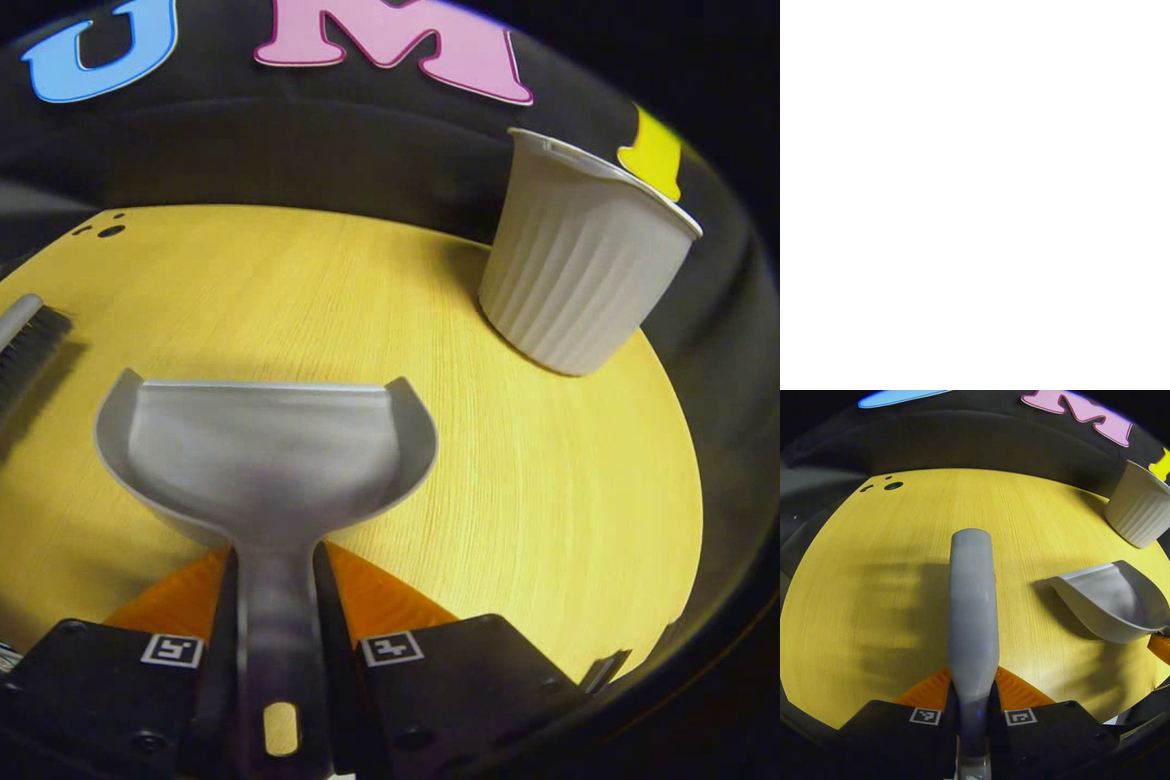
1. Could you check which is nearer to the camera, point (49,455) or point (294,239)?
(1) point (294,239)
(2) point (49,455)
(2)
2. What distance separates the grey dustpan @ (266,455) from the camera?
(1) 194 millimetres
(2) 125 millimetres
(1)
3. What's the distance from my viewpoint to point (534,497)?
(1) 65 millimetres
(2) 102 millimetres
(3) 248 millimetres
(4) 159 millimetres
(3)
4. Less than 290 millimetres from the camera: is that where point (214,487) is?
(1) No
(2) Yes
(2)
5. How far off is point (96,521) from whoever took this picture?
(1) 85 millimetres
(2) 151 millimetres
(2)
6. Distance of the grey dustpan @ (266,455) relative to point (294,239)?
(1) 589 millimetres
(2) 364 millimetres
(2)
